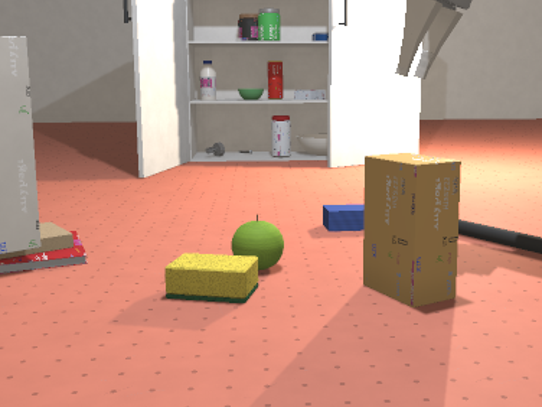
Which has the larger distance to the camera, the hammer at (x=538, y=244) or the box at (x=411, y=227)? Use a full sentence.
Of the two, the hammer at (x=538, y=244) and the box at (x=411, y=227), the farther is the hammer.
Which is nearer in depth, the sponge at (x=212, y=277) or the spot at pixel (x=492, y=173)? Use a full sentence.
Of the two, the sponge at (x=212, y=277) and the spot at pixel (x=492, y=173), the one nearest the camera is the sponge at (x=212, y=277).
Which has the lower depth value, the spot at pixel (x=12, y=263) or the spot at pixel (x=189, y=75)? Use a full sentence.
Between the spot at pixel (x=12, y=263) and the spot at pixel (x=189, y=75), the one more in the foreground is the spot at pixel (x=12, y=263).
